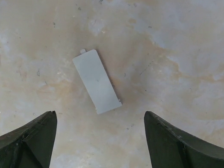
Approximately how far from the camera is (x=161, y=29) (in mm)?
162

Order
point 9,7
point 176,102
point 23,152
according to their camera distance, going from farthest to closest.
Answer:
point 176,102 → point 9,7 → point 23,152

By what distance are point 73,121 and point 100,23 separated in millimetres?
102

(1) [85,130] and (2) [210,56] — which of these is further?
(1) [85,130]

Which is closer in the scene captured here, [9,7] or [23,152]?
[23,152]

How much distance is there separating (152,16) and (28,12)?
0.11 meters

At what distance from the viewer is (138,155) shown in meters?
0.21

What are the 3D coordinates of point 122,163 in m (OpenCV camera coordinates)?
(0.012, 0.091, 0.210)

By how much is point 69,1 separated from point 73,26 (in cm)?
2.1

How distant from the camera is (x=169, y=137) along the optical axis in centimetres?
9.3

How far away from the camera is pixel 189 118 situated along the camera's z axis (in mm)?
189

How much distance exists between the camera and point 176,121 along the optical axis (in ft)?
0.63

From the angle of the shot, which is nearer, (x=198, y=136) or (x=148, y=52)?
(x=148, y=52)

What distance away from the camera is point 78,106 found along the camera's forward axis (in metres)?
0.19

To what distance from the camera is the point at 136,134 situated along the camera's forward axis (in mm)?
197

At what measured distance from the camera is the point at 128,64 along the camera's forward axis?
0.565ft

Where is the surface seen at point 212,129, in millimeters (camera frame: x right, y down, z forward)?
(104, 47, 193)

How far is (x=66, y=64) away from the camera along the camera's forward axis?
0.569 feet

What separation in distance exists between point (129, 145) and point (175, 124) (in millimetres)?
55

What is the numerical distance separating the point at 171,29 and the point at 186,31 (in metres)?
0.01

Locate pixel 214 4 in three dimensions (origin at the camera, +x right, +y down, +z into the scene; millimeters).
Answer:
(84, -65, 155)

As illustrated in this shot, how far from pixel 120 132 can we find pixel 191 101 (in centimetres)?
7.9

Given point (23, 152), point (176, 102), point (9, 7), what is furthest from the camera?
point (176, 102)
